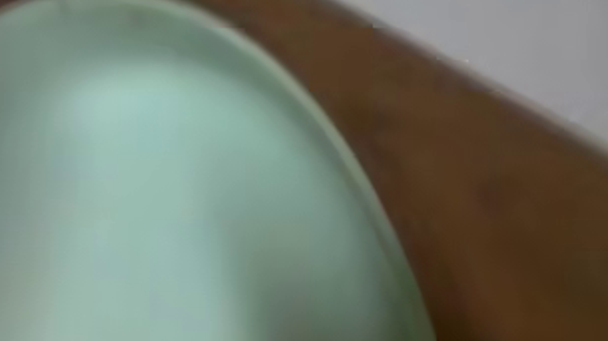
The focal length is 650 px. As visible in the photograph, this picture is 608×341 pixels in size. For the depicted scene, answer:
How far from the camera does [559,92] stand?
0.45m

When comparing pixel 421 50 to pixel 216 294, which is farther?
pixel 421 50

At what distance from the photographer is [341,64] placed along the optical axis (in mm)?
446

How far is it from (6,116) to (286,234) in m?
0.08

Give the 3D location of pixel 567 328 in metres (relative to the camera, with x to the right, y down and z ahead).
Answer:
(0.148, 0.089, 0.342)

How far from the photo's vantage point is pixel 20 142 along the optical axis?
0.16m

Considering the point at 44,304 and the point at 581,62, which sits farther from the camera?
the point at 581,62

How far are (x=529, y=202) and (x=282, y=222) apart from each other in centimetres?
31.3

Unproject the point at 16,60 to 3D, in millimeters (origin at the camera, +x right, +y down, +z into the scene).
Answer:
(-61, -24, 155)

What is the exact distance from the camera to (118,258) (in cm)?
14.7

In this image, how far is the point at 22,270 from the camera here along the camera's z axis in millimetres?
160

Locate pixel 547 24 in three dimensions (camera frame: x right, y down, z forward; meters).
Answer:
(0.166, -0.100, 0.424)

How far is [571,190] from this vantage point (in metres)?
0.42

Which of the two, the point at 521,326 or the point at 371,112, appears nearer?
the point at 521,326

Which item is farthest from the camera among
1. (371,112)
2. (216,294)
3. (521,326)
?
(371,112)

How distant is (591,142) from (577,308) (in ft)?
0.51

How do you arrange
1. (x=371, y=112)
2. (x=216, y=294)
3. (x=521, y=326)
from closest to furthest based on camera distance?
(x=216, y=294), (x=521, y=326), (x=371, y=112)

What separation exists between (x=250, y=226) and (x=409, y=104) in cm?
32.1

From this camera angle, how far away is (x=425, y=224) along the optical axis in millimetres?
369

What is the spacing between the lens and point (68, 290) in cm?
15.3

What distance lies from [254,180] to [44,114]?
0.06 m

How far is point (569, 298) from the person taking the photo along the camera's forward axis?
35.6cm

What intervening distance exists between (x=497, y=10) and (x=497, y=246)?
0.17m
